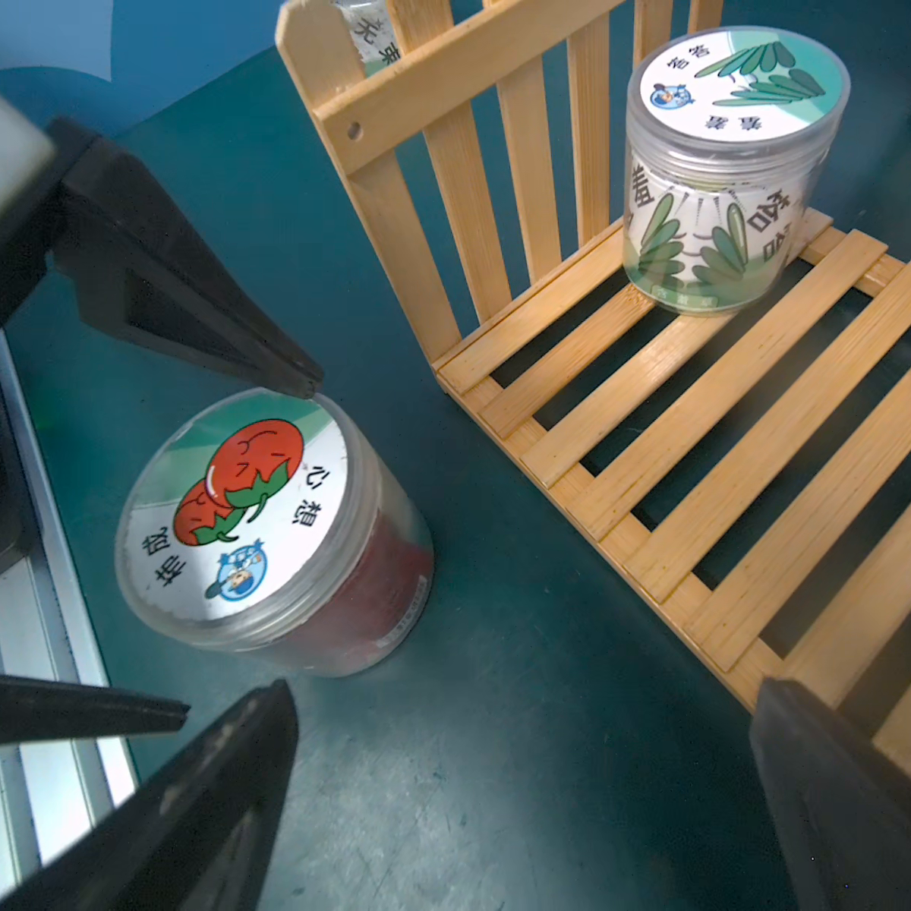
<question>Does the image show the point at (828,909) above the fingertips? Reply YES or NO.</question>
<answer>NO.</answer>
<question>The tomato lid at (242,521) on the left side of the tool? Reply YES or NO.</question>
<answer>YES.</answer>
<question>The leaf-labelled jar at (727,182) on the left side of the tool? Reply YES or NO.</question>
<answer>NO.</answer>
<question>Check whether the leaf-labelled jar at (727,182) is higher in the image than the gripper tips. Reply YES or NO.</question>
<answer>YES.</answer>
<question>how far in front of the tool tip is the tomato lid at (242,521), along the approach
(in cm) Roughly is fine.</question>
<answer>Something like 7 centimetres.</answer>
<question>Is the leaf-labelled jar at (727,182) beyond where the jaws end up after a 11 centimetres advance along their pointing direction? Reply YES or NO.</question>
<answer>YES.</answer>
